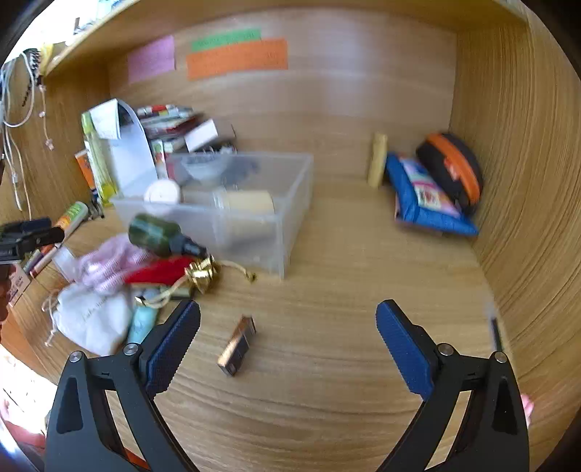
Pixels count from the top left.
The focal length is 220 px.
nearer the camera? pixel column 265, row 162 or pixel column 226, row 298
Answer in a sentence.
Pretty sure it's pixel column 226, row 298.
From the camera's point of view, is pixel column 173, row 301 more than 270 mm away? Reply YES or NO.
NO
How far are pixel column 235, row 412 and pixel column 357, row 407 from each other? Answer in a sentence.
It comes to 93 mm.
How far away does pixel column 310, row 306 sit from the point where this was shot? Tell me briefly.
Around 207 mm.
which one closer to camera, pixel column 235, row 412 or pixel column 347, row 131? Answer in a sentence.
Pixel column 235, row 412 is nearer.
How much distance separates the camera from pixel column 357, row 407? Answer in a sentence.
Its depth is about 129 mm.
